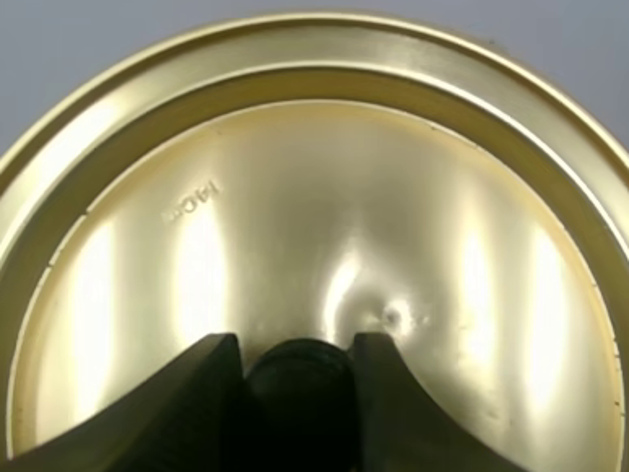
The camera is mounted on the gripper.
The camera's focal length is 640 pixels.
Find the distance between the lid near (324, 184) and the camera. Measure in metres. 0.146 metres.
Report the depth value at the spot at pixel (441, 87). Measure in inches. 5.4 inches.
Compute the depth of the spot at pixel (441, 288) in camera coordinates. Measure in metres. 0.141 metres.
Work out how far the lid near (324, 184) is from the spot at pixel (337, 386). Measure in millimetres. 49 millimetres.
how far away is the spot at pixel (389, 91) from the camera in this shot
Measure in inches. 5.6 inches.
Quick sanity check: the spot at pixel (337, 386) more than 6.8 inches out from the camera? No.
